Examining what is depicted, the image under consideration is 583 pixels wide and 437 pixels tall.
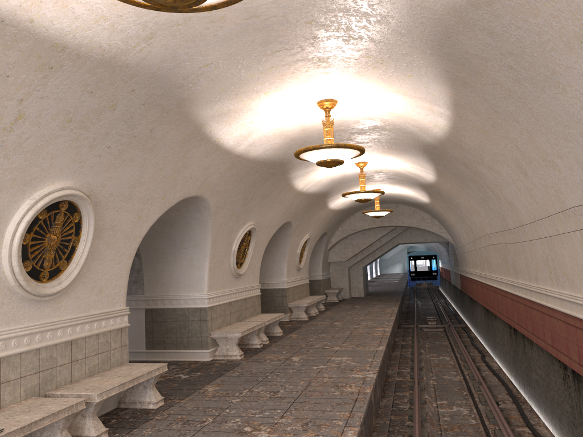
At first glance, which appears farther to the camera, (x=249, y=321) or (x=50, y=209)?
(x=249, y=321)

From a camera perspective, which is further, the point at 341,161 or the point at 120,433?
the point at 341,161

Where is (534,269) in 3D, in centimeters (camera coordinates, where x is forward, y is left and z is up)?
(765, -369, -77)

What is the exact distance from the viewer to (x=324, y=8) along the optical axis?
14.8ft

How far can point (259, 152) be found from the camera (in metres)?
8.53

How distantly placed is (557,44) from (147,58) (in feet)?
11.2

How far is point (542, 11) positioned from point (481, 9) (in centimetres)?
54

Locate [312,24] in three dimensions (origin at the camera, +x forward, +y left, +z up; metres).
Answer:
(4.83, -0.20, 1.86)

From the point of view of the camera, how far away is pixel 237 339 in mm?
9348

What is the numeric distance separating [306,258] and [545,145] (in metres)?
13.3

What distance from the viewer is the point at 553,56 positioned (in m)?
3.55

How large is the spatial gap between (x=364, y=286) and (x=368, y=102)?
17530 millimetres

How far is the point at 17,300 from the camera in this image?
4.92 meters

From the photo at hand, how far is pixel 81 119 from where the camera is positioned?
15.8ft

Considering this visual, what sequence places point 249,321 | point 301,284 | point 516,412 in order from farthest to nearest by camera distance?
point 301,284, point 249,321, point 516,412

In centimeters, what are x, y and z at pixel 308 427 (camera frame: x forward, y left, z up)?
(531, -18, -220)

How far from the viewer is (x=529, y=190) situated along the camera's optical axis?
6.35 metres

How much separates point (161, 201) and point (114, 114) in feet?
7.01

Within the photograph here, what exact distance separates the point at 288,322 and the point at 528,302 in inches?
303

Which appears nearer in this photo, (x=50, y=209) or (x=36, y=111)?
(x=36, y=111)

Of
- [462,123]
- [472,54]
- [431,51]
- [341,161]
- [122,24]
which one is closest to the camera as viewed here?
[122,24]

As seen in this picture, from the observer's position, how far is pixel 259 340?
10.6m

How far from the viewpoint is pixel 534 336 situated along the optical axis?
8.06 m
